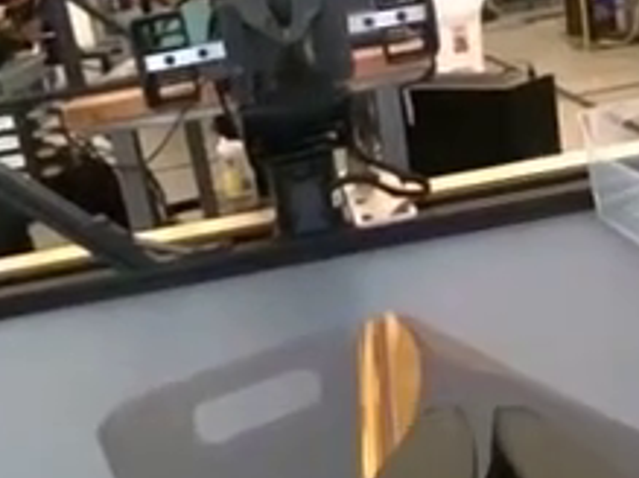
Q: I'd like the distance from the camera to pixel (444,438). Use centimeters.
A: 9.3
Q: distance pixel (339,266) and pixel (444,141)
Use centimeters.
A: 196.8
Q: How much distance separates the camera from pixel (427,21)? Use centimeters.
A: 62.0
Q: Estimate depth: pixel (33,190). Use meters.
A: 0.724
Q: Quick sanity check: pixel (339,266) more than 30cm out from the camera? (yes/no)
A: yes
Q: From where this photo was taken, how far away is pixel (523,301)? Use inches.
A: 23.5
